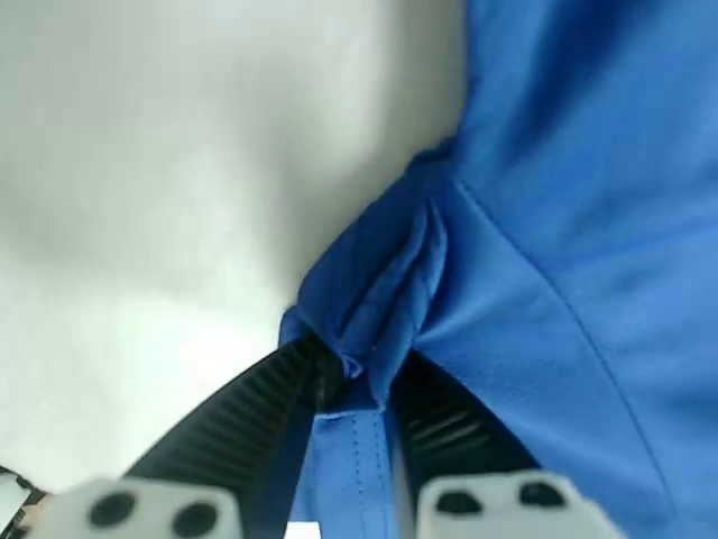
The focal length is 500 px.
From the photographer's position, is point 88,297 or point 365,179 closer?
point 365,179

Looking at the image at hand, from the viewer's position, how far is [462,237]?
4.00 inches

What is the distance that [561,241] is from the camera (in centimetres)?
10.3

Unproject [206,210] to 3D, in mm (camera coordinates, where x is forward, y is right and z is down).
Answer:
(103, -33, -12)

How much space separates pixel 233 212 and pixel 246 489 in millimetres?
52

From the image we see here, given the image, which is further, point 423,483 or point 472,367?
point 472,367

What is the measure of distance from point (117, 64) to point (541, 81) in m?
0.075

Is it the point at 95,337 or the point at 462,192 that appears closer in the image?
the point at 462,192

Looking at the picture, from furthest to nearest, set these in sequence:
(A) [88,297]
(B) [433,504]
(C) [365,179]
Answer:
(A) [88,297] > (C) [365,179] > (B) [433,504]

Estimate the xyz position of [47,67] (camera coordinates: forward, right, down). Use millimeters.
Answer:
(92, -59, -37)

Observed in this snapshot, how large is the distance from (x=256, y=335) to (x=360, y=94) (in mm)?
60

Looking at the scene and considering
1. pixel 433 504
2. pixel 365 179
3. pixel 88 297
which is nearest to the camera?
pixel 433 504

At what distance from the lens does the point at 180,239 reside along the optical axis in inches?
4.22

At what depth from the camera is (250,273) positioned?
4.30 inches

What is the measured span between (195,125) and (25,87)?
33 mm

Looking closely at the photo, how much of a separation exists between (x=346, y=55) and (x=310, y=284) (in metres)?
0.046

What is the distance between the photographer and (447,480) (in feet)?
0.258

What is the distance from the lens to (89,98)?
0.309ft

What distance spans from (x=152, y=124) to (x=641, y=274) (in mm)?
102

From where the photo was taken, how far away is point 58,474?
153 millimetres

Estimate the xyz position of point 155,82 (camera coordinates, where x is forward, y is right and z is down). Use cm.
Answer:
(9.1, -3.9, -3.4)

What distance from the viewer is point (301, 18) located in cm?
8.3

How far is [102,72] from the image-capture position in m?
0.092
